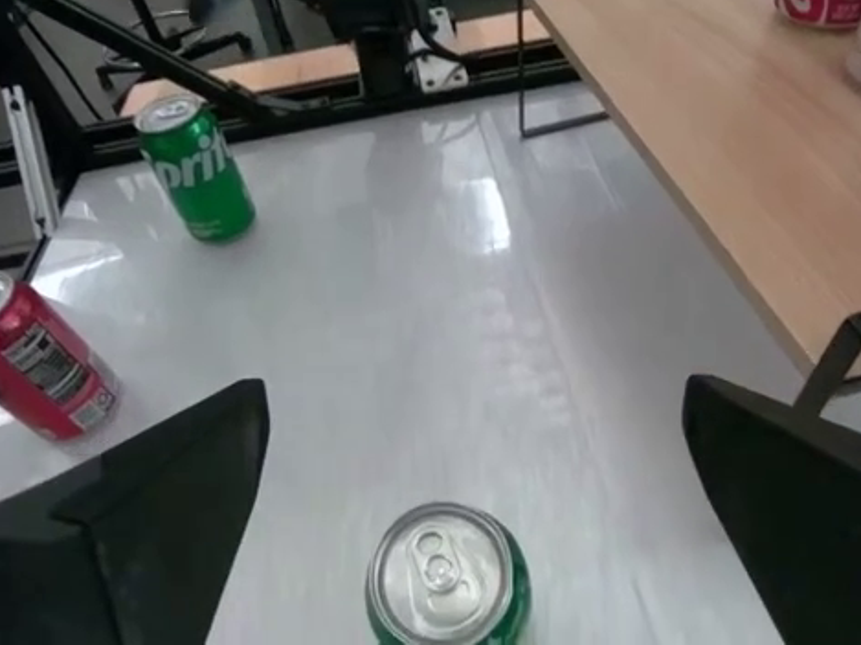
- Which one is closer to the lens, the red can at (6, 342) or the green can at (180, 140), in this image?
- the red can
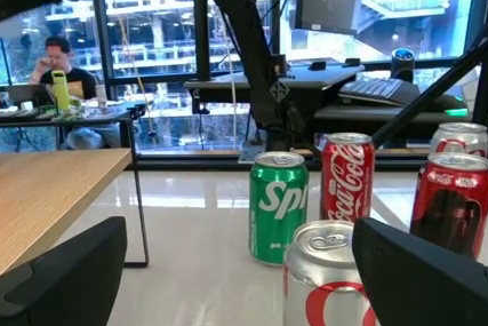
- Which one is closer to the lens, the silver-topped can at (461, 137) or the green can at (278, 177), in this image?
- the green can
